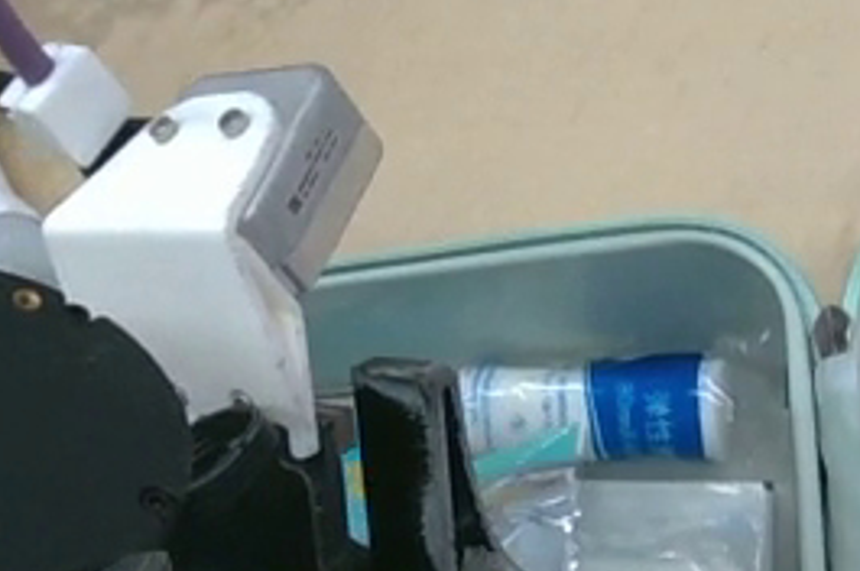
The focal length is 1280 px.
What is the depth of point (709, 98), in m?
0.460
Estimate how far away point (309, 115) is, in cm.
24.2
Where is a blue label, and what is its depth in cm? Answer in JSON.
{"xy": [644, 400], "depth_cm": 37.7}
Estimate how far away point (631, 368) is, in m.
0.384
